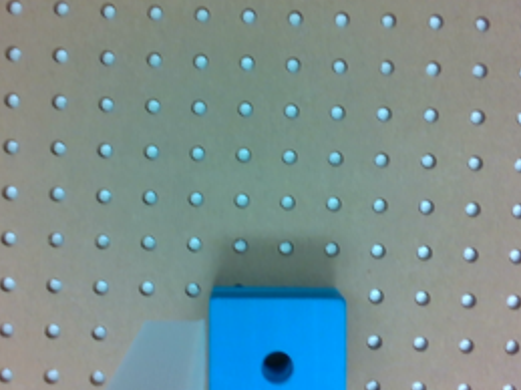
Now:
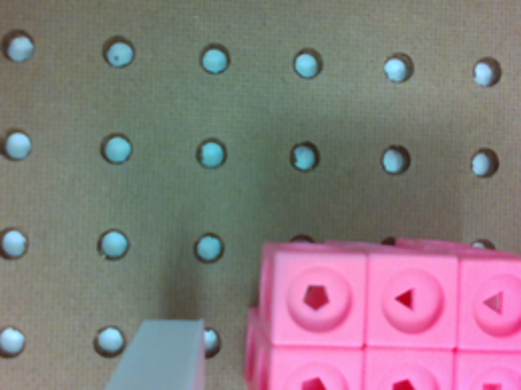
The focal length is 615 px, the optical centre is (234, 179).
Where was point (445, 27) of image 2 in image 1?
out of view
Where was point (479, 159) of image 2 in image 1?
out of view
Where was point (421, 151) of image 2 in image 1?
out of view
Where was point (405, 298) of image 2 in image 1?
out of view
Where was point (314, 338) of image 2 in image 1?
out of view
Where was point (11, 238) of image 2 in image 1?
out of view
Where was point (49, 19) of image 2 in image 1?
[387, 375]
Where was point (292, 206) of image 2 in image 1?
out of view
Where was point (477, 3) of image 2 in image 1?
out of view
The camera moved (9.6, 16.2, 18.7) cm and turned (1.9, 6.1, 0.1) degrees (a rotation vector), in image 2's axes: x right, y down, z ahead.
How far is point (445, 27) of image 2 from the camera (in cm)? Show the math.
Same point in image 1: out of view, so can't triangulate
Depth ≈ 17.2 cm
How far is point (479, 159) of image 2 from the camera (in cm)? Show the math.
Same point in image 1: out of view, so can't triangulate
Depth ≈ 17.4 cm
